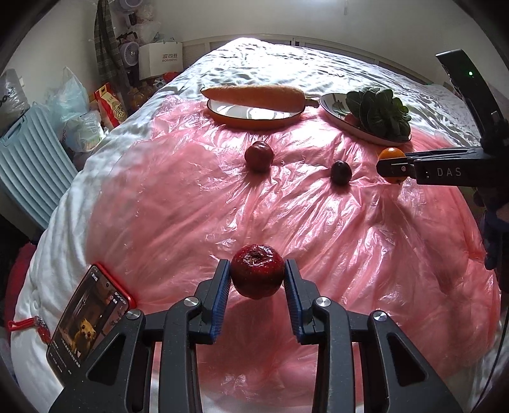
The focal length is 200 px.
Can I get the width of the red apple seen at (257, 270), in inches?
Probably around 1.2 inches.
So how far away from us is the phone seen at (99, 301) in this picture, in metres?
I'd estimate 0.126 metres.
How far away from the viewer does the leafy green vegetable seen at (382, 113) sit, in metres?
0.235 metres or so.
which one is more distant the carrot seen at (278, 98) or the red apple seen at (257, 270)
The carrot is the farther one.
